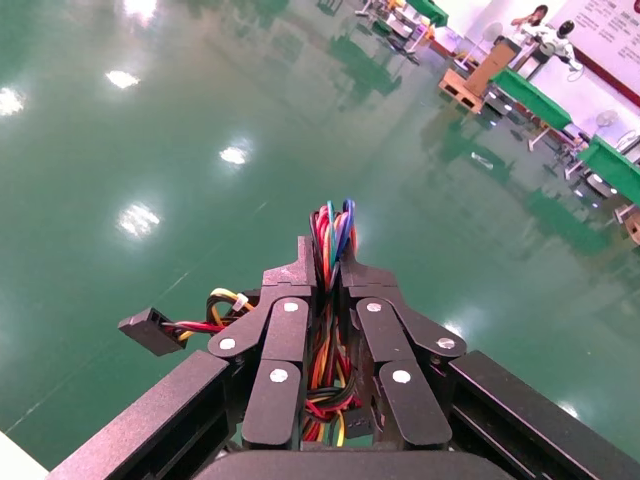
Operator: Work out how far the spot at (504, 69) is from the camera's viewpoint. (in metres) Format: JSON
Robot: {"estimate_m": 5.44}
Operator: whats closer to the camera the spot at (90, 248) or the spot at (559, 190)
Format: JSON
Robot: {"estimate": "spot at (90, 248)"}
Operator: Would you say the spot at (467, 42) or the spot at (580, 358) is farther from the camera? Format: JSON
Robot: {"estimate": "spot at (467, 42)"}
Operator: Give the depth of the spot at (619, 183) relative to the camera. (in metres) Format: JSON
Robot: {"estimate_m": 5.70}
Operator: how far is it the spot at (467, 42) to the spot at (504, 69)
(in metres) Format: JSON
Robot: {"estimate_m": 1.03}
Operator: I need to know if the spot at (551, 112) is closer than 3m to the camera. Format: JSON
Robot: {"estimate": false}
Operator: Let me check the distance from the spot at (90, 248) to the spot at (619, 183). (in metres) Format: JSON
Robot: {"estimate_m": 6.29}
